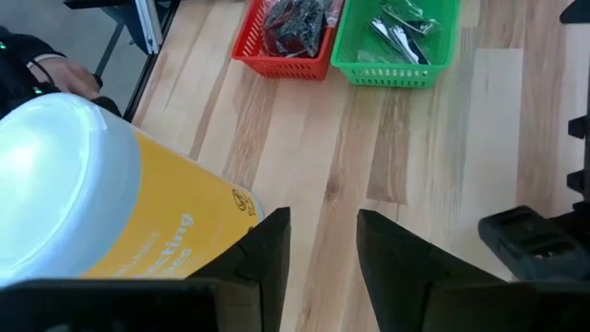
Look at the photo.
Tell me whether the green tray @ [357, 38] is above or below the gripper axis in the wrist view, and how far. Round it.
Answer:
7 cm up
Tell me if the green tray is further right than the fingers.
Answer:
Yes
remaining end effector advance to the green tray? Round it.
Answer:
29 cm
